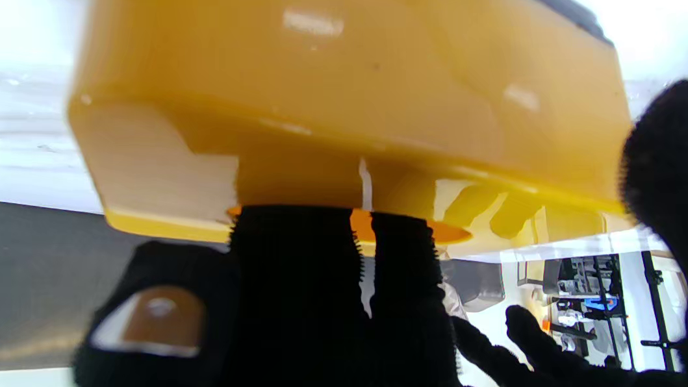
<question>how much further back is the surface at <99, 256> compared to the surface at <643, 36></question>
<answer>283 millimetres.</answer>
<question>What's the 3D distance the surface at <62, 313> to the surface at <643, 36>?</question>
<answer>545 millimetres.</answer>
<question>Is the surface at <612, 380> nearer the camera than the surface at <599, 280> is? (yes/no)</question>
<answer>Yes.</answer>
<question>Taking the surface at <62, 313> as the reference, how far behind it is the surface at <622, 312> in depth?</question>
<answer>2047 millimetres.</answer>
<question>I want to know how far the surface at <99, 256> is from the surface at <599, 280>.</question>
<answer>3214 millimetres.</answer>
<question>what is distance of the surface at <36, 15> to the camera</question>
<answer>128 millimetres.</answer>
